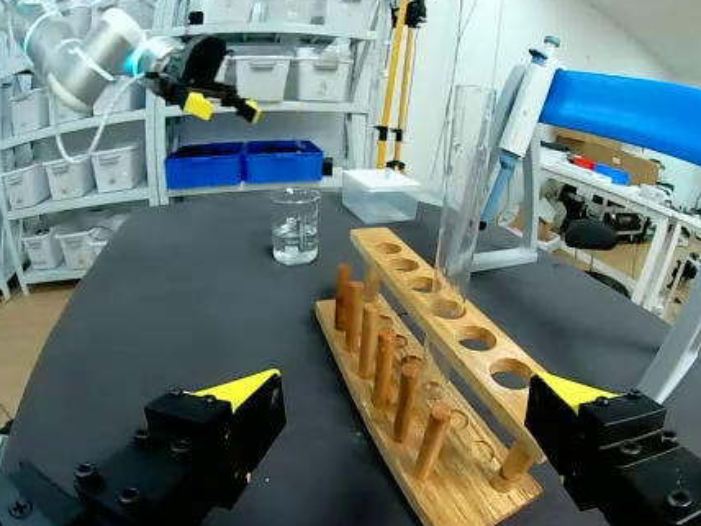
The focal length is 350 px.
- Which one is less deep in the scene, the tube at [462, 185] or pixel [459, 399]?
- the tube at [462, 185]
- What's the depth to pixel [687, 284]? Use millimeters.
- 1972mm
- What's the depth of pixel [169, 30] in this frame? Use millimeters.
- 1259mm
